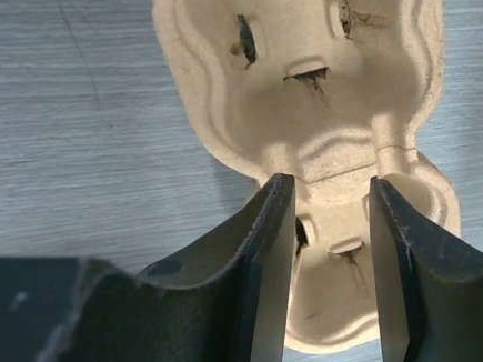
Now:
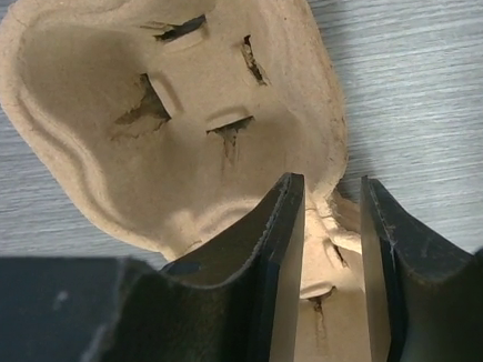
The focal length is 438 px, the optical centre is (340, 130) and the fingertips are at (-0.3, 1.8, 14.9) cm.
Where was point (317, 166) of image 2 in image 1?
[415, 100]
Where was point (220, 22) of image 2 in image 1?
out of view
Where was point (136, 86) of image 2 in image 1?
[236, 23]
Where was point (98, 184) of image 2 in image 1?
[219, 105]
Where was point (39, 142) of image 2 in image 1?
[180, 53]
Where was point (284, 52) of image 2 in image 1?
out of view
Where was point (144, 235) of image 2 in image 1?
[251, 160]
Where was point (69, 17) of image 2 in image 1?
out of view
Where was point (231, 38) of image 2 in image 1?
out of view
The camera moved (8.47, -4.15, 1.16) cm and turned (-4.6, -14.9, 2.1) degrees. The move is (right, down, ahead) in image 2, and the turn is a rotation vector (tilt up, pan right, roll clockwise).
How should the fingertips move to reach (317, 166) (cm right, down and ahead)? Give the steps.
In image 1: (415, 100)
Lens distortion: small
Without the rotation = (415, 100) rotated by (4.6, 14.9, -2.1) degrees = (540, 55)
Shift in x = 540 - 317 = 223 px
Pixels from centre = 540 - 340 = 200 px
Depth = (focal length · move right - pixels from centre · move ahead) / shift = (438 · 8.47 - 200 · 1.16) / 223 = (3709.86 - 232) / 223 = 3477.86 / 223 = 15.6 cm
Right of the camera = (x - centre x) · depth / focal length = (317 - 340) · 15.6 / 438 = -0.8 cm
Down from the camera = (y - centre y) · depth / focal length = (166 - 130) · 15.6 / 438 = 1.3 cm
From the fingertips = (right, down, depth) - fingertips = (-0.8, 1.3, 15.6) - (-0.3, 1.8, 14.9) = (-0.5, -0.5, 0.7) cm
Between the fingers? maybe
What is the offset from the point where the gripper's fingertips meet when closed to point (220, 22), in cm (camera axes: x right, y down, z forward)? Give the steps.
In image 1: out of view, so can't triangulate
Estimated depth ≈ 16.9 cm
Right of the camera = (x - centre x) · depth / focal length = (220 - 340) · 16.9 / 438 = -4.6 cm
Down from the camera = (y - centre y) · depth / focal length = (22 - 130) · 16.9 / 438 = -4.2 cm
From the fingertips = (right, down, depth) - fingertips = (-4.6, -4.2, 16.9) - (-0.3, 1.8, 14.9) = (-4.3, -6.0, 2.0) cm
Between the fingers? no
